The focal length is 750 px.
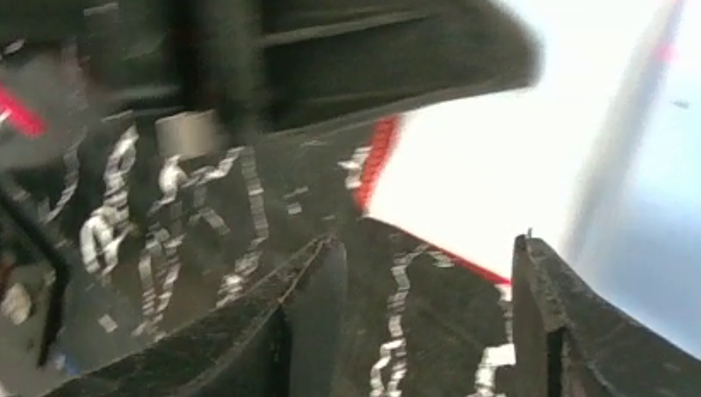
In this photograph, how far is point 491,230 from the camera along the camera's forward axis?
0.711 feet

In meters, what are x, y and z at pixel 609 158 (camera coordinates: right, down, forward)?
(0.067, -0.010, 0.186)

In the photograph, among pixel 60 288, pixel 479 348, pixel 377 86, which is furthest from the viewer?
pixel 60 288

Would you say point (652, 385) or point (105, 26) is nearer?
point (652, 385)

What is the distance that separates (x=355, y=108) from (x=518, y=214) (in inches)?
2.40

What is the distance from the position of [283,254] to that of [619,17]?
15.9 centimetres

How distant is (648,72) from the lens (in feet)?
0.57

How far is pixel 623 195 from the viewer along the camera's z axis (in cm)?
18.3

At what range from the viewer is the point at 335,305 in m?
0.14

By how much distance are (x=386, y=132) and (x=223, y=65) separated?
0.10 meters

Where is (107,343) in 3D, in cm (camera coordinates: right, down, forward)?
(-11.7, 7.1, 39.0)

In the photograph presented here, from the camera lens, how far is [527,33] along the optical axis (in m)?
0.20

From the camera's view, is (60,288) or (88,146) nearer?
(88,146)

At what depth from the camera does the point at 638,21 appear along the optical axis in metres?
0.18

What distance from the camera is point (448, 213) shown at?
0.23 meters

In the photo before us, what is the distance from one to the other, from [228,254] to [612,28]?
18.7 cm

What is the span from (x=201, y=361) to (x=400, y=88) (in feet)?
0.37

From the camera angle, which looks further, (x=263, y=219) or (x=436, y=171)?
(x=263, y=219)

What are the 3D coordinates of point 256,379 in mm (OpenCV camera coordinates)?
(-10, 20, 86)

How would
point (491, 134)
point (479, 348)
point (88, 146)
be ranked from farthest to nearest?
point (88, 146), point (479, 348), point (491, 134)

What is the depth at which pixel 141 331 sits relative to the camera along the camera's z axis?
0.37 metres

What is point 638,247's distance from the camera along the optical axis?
7.18 inches

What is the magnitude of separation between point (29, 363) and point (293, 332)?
0.39 metres
